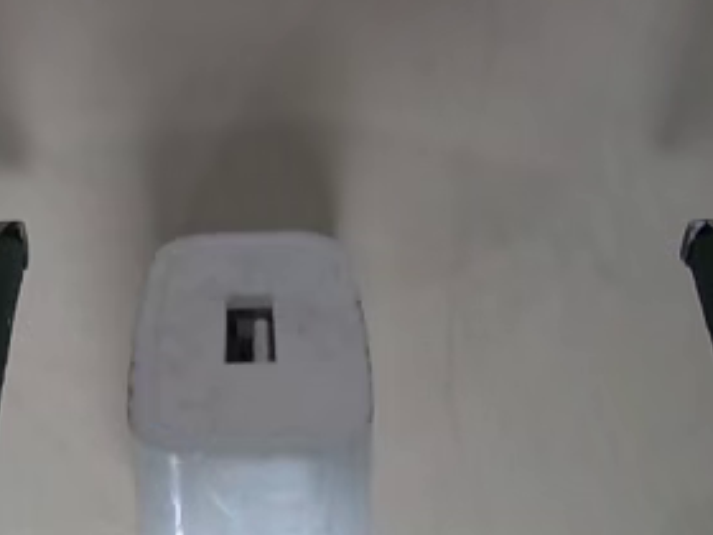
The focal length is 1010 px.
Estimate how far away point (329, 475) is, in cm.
9.2
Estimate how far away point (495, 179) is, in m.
0.117
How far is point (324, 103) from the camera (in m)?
0.112
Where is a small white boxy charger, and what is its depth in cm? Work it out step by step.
Location: (248, 401)
Edge pixels: (141, 506), (367, 506)
Size in the image = 367 - 141 = 226 px
Physical size ≈ 2.2 cm
Depth = focal length * physical size / size in the image = 1010 * 2.2 / 226 = 9.8 cm
